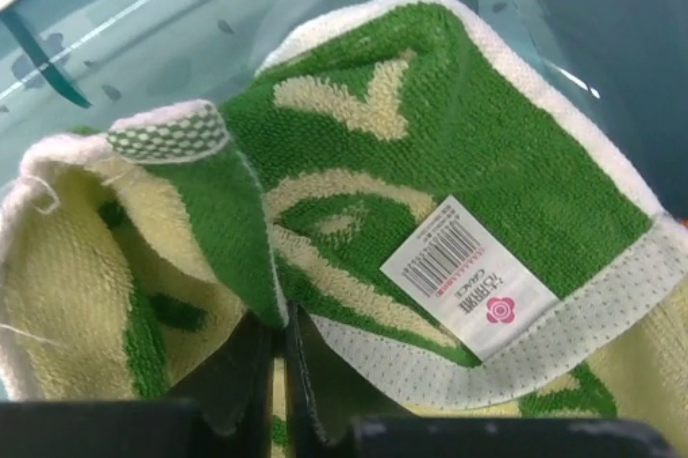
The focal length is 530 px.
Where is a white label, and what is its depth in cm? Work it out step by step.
Position in the image: (457, 272)
Edges: (436, 316), (504, 247)
Apparent span = √((504 − 436)² + (316 − 247)²) = 97 px
True span ≈ 2.8 cm
Depth = focal length × true span ÷ apparent span = 530 × 2.8 ÷ 97 = 15.3 cm
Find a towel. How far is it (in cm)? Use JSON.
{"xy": [398, 181], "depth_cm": 14.0}
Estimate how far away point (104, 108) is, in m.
0.17
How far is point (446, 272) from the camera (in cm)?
15.2
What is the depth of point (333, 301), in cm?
15.1
